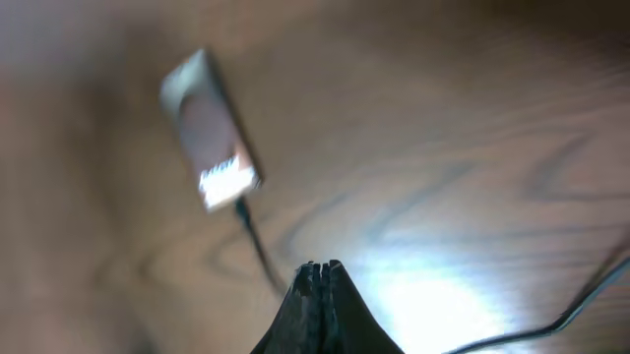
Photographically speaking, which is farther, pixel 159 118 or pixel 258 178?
pixel 159 118

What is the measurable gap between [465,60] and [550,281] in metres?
0.19

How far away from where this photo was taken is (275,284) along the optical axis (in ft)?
1.14

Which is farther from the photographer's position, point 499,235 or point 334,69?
point 334,69

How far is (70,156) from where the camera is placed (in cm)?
45.8

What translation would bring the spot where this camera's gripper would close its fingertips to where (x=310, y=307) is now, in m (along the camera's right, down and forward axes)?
(0.000, -0.005, -0.022)

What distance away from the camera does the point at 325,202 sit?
32.0cm

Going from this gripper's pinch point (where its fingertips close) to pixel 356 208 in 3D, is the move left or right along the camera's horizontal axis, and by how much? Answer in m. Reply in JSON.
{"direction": "right", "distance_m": 0.044}

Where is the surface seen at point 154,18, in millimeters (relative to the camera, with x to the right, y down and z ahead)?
(-192, -192, 386)

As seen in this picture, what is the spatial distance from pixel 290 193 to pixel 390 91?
13.9 cm

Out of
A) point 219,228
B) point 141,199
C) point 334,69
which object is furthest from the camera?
point 141,199

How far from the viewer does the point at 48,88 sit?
1.529 ft

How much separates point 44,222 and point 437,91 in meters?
0.58

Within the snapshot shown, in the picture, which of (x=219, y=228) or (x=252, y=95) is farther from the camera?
(x=219, y=228)

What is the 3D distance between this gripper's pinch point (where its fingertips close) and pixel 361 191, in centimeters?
21.7

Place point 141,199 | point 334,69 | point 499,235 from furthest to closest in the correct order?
point 141,199 → point 334,69 → point 499,235

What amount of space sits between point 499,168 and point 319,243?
0.18m

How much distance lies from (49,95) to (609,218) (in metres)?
0.67

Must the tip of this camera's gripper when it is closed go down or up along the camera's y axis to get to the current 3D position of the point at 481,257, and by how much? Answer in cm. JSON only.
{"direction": "down", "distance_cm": 3.5}

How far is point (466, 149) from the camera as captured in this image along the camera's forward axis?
0.27 meters

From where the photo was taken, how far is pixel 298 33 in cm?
32.0

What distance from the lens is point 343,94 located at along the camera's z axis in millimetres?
307

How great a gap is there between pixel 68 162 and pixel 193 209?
0.771 feet

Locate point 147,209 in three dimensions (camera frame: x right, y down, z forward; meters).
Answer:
(-0.211, 0.044, 0.408)

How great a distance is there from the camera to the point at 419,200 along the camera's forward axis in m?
0.29

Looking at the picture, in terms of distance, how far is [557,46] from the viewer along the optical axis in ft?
0.80

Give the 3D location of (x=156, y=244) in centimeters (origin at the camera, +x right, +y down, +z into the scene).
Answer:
(-19.9, 8.8, 40.6)
